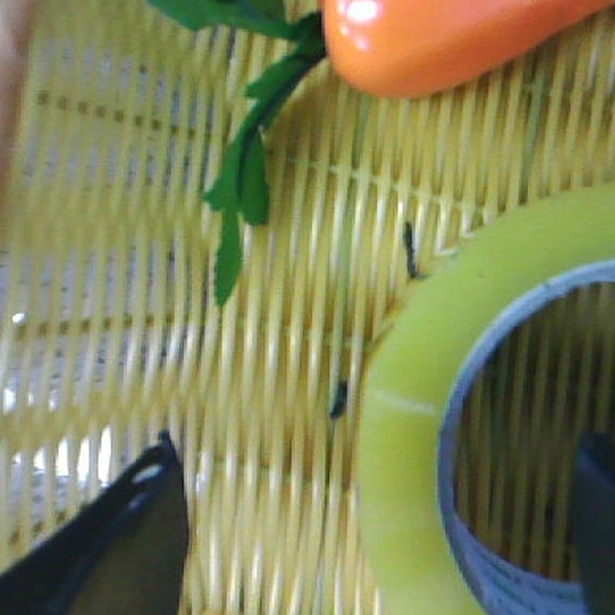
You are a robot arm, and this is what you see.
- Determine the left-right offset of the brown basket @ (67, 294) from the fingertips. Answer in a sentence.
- The side-to-side move that centers the gripper on the brown basket is 6.4 cm left.
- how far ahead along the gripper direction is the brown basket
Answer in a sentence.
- The along-axis distance from the fingertips to the brown basket works out to 5.6 cm.
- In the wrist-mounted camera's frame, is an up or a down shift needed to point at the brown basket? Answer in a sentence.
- Seen from the hand camera, aiming at the brown basket calls for a shift up.
